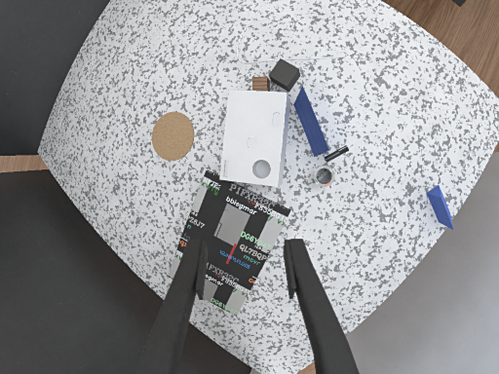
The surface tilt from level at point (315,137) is 76 deg.
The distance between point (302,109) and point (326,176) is 12 cm.
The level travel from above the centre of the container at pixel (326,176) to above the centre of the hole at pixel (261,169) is 10 cm.
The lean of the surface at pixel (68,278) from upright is 0 deg.
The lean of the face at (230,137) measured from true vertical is 90 deg.
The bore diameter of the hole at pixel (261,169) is 3 cm.
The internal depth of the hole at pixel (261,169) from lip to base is 3 cm.
